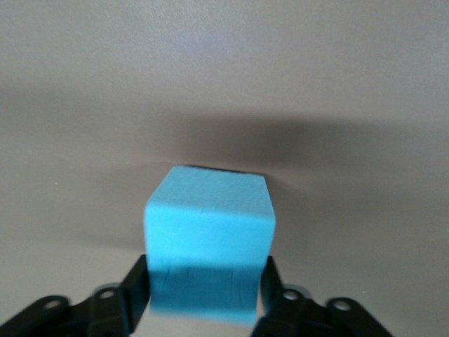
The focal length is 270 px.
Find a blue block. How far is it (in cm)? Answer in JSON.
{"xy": [209, 220], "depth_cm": 13.2}
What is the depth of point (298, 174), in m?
0.197
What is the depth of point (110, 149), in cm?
19.9
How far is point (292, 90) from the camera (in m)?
0.179
